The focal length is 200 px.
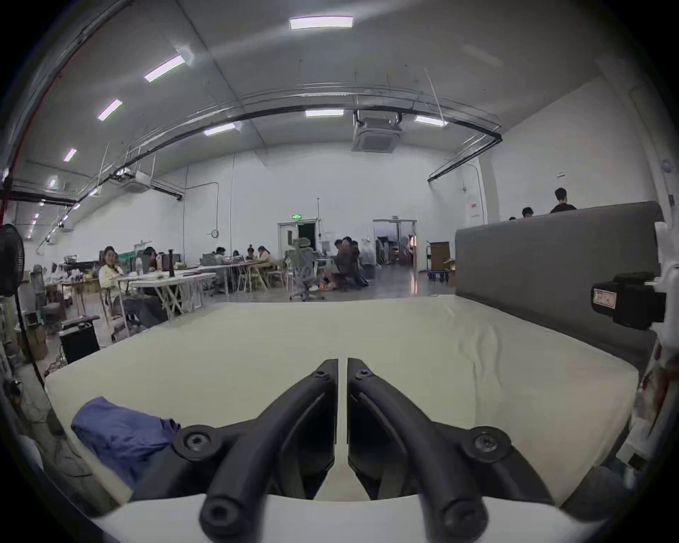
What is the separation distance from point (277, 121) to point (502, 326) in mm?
7410

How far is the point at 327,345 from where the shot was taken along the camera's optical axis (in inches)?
28.55

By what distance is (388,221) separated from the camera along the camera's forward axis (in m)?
7.234

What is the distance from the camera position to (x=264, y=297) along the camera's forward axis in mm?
3992

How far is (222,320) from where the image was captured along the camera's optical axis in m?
1.011

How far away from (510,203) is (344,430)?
848.3cm

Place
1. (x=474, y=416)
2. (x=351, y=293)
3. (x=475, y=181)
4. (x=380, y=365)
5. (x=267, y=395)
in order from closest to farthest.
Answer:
(x=474, y=416) < (x=267, y=395) < (x=380, y=365) < (x=351, y=293) < (x=475, y=181)

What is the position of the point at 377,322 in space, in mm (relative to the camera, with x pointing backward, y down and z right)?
(-960, 248, 184)

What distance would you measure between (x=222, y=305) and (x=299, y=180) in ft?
21.736

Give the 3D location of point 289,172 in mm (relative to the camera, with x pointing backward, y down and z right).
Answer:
(-6809, -3732, -1886)

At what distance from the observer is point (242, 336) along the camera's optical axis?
0.804 meters

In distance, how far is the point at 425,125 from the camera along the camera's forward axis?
17.610 ft

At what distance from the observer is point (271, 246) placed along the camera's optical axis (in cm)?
698.8

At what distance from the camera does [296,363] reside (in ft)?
1.943

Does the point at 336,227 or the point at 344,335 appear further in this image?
the point at 336,227

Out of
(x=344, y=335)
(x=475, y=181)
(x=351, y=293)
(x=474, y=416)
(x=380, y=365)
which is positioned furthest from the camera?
(x=475, y=181)

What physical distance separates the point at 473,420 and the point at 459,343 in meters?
0.395

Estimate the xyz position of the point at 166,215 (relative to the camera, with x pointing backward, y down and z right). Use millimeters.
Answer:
(-6482, -2519, -7622)

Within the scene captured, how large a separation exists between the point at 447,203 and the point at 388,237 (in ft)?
9.782

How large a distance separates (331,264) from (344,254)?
1.228 feet

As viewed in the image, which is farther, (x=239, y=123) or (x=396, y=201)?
(x=396, y=201)

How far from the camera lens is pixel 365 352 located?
65.3 centimetres
